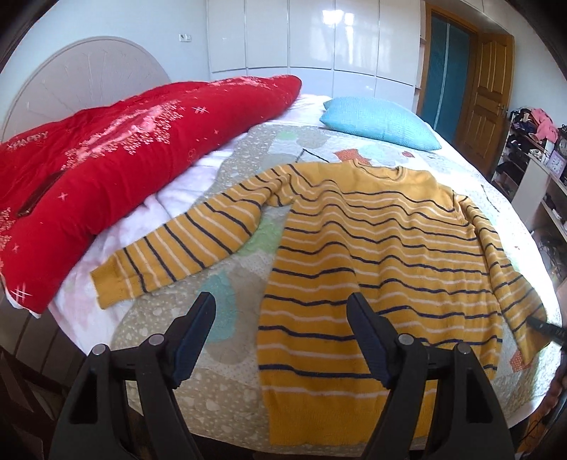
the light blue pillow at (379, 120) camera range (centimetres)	56.8
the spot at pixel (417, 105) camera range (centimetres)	208.0
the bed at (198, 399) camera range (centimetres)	16.9
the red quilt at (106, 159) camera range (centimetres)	29.3
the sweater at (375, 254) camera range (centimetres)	28.5
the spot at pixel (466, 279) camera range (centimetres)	23.9
